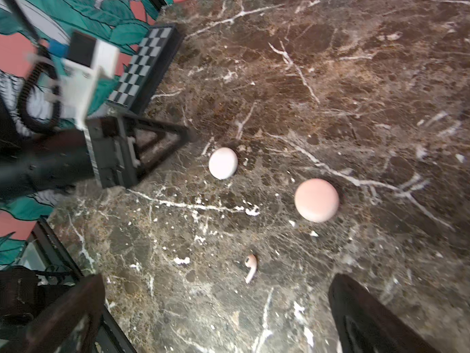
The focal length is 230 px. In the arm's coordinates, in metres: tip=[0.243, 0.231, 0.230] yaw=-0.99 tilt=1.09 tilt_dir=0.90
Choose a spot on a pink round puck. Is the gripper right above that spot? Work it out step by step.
Pink round puck: pixel (316, 195)
Where the gripper would land: (312, 294)
Gap right in the picture ≈ 0.030 m
Gap up in the picture ≈ 0.096 m
Picture right, in the arm's axes = (cos(yaw), sin(yaw)) = (cos(-0.99), sin(-0.99)) = (0.549, -0.836)
Picture up, in the arm's axes = (-sin(yaw), cos(yaw)) = (0.836, 0.549)
Move = gap right × picture right + gap up × picture up = 0.030 × (0.549, -0.836) + 0.096 × (0.836, 0.549) = (0.097, 0.028) m
Target = tip + move = (0.243, 0.231) + (0.097, 0.028) = (0.340, 0.259) m
Distance to move = √(0.097² + 0.028²) = 0.101 m
Lined up (within 0.02 m)? 0.101 ≥ 0.02, so no
